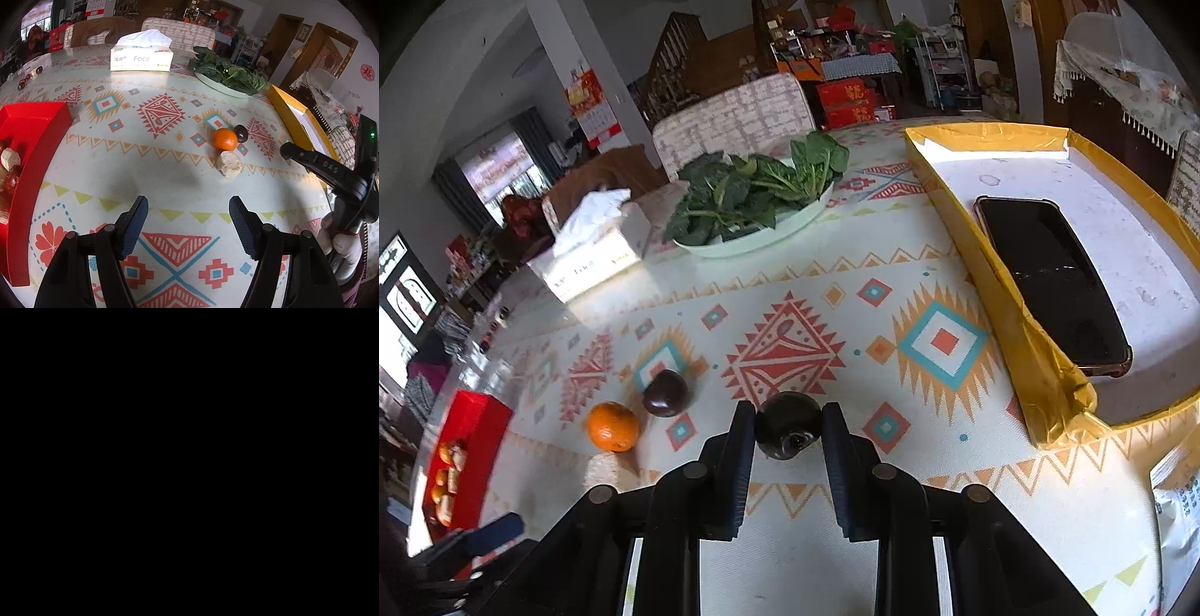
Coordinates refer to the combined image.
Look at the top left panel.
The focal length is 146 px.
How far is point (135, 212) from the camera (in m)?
0.089
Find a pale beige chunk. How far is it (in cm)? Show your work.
Location: (228, 164)
Endpoints: (231, 151), (232, 178)
Span in the image = √((232 − 231)² + (178 − 151)²) = 27 px
True span ≈ 3.2 cm
Depth = focal length × true span / span in the image = 146 × 3.2 / 27 = 17.3 cm
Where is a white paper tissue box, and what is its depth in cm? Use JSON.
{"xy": [142, 60], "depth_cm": 24.8}
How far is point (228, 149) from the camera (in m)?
0.177
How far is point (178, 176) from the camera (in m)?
0.159
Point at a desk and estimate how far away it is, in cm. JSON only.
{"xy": [165, 171], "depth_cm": 15.8}
